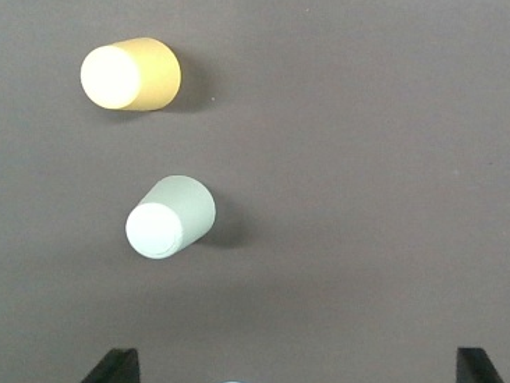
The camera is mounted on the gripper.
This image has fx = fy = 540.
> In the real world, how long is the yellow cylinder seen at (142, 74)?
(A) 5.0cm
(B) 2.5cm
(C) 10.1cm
(C) 10.1cm
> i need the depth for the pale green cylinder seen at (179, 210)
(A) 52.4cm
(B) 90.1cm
(A) 52.4cm
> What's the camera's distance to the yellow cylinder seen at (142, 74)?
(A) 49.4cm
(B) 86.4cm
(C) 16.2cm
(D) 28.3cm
(A) 49.4cm
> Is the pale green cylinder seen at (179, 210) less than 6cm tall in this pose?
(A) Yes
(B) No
(B) No
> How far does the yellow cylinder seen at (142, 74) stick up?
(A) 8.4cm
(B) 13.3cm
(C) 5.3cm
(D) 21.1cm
(A) 8.4cm
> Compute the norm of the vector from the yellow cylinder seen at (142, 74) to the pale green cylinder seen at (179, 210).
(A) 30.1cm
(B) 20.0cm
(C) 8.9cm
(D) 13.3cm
(D) 13.3cm
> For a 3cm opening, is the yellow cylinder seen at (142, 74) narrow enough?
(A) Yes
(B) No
(B) No
